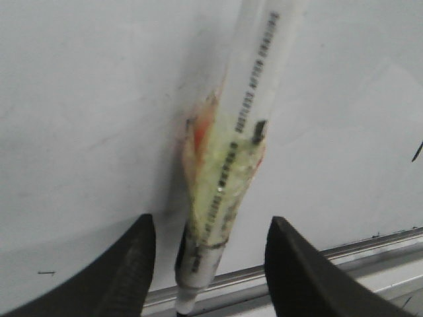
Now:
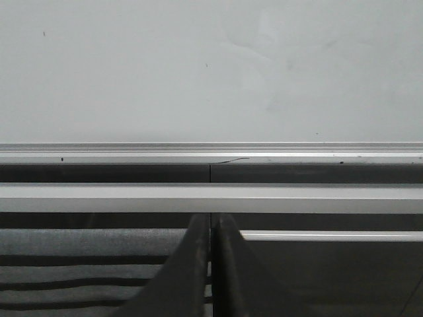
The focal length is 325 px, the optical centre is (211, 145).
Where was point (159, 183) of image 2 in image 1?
out of view
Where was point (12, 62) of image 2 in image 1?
out of view
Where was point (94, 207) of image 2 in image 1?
out of view
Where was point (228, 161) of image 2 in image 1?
out of view
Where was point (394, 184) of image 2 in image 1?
out of view
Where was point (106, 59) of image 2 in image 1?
out of view
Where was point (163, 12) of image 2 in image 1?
out of view
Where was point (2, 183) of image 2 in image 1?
out of view
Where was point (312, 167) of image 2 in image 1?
out of view
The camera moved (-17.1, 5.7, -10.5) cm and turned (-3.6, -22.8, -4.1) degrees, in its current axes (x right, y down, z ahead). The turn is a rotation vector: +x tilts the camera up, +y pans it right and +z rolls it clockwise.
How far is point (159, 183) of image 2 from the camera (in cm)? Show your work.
In image 1: out of view, so can't triangulate
Estimated depth ≈ 27.3 cm
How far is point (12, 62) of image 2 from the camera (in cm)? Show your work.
In image 1: out of view, so can't triangulate
Estimated depth ≈ 21.5 cm
